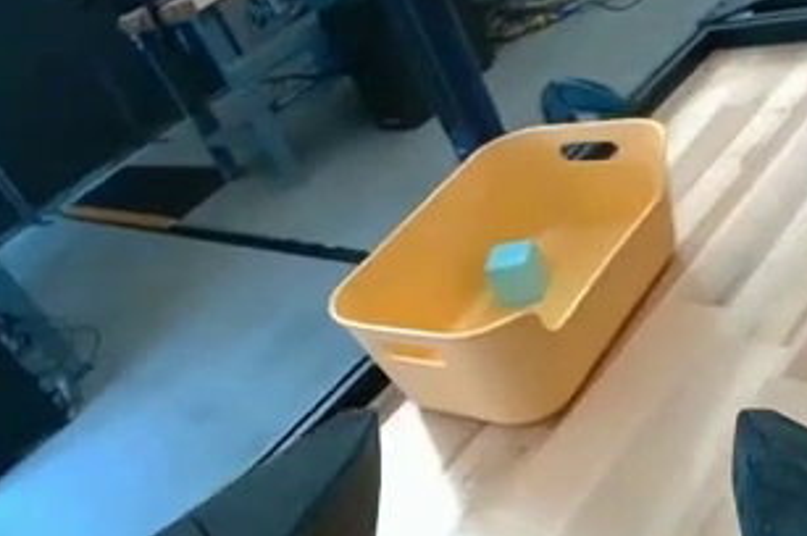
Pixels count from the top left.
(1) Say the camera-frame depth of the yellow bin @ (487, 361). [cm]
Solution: 42.5 centimeters
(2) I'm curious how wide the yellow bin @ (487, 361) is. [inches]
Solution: 8.5 inches
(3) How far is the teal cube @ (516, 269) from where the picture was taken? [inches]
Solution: 21.3 inches
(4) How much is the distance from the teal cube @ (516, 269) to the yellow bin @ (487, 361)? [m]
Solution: 0.127 meters
